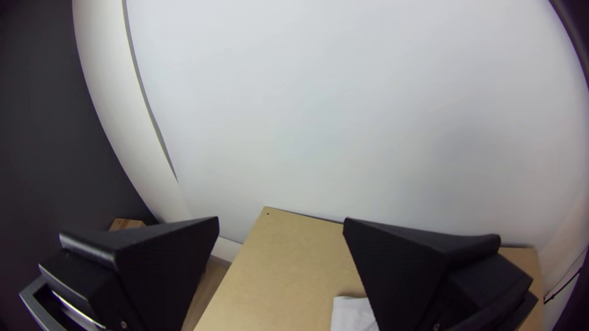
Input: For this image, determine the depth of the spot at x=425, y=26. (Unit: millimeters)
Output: 236 mm.
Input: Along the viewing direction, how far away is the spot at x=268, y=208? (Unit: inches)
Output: 26.6 in.
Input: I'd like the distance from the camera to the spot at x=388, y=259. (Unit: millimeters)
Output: 64 mm.
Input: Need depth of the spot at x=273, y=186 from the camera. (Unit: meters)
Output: 0.616 m.
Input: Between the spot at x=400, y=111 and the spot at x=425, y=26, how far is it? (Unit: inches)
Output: 7.1 in.
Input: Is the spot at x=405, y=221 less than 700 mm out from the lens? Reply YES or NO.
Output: YES.
